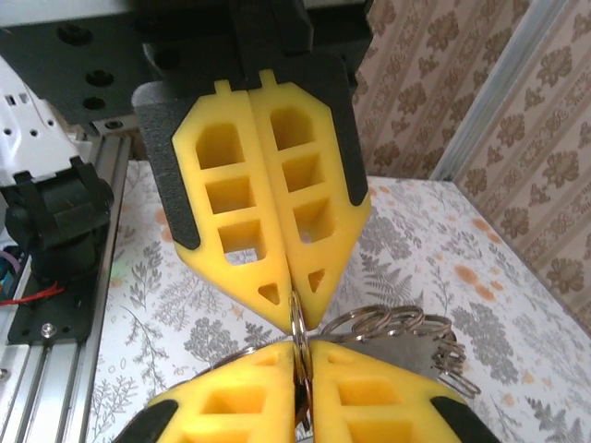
Find the distance between the point at column 140, row 257 and the point at column 500, row 64. Report lengths in inches. Answer: 30.5 inches
how far away is the point at column 500, row 64 from the camera in this shot
Report lengths in inches. Answer: 29.0 inches
what's the real distance the point at column 487, row 141 to the point at column 233, row 405
Report lengths in inches. Answer: 35.2 inches
Which of the point at column 459, row 308 or the point at column 195, row 113 is the shorter distance from the camera? Answer: the point at column 195, row 113
What is the distance between the camera and the point at column 487, row 141? Report lengths in inches. Answer: 32.1 inches
Depth reading at the point at column 140, row 257? Report lengths in inches. Answer: 18.6 inches
How far does the point at column 297, row 14 lie from the point of view of this shot? Report lengths in inches. Answer: 3.5 inches
